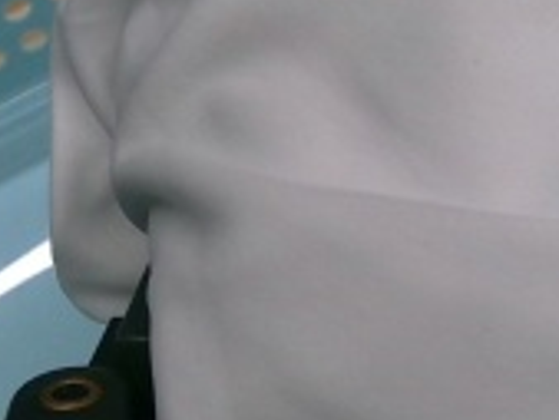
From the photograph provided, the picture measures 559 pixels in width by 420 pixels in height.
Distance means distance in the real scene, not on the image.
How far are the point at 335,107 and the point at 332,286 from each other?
0.055 feet

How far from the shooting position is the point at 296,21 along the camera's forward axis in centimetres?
6.9

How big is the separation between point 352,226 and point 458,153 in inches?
0.45

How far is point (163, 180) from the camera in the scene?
0.237 feet

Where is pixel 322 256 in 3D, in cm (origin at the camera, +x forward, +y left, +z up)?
(6.5, -0.4, -0.4)

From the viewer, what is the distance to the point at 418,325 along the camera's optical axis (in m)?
0.063

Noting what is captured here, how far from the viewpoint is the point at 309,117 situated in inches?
2.69

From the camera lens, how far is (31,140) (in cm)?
24.7

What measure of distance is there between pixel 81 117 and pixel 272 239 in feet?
0.165

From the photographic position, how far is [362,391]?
0.208ft

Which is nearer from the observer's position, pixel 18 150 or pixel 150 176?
pixel 150 176

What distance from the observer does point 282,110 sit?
69 mm

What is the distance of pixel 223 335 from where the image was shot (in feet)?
0.222

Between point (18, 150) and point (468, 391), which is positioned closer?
point (468, 391)

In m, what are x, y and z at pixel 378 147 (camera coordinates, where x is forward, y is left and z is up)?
(0.067, -0.009, 0.006)

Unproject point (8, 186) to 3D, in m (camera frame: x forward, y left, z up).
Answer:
(0.242, 0.091, 0.008)

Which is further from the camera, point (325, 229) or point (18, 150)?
point (18, 150)

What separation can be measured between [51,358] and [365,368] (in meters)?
0.180

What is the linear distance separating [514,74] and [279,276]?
0.028 metres

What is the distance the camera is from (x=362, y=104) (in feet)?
0.222
